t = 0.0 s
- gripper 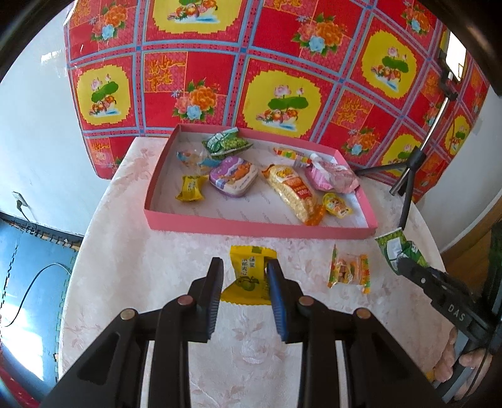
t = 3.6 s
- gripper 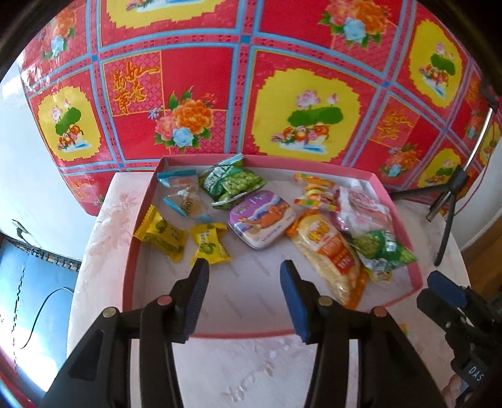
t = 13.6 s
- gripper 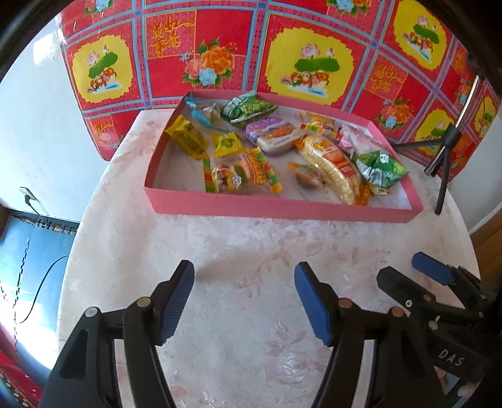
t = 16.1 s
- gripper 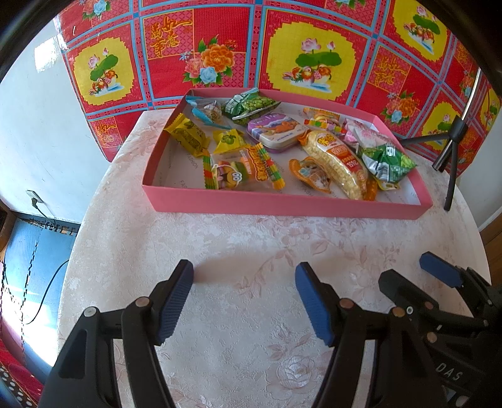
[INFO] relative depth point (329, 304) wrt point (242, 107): -124 mm
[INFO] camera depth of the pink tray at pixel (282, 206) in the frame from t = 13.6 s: 136 mm
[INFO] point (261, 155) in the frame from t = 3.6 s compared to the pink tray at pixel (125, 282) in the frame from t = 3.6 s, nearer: The pink tray at pixel (125, 282) in the frame from t = 3.6 s
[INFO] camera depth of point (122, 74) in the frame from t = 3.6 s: 121 mm
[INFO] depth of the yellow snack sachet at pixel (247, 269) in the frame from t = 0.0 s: 120 mm
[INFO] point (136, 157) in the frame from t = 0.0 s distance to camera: 241 mm
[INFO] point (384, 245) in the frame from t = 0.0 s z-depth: 169 mm
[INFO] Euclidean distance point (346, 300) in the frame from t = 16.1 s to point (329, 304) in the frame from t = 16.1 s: 9 mm
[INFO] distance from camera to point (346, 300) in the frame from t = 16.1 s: 71 mm
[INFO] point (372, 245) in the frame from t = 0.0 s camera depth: 234 mm
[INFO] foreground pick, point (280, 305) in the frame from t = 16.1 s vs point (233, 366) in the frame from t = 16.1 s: Point (233, 366) in the frame from t = 16.1 s
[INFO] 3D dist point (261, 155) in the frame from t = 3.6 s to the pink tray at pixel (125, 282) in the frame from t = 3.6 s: 186 mm
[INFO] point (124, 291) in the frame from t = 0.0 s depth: 140 mm
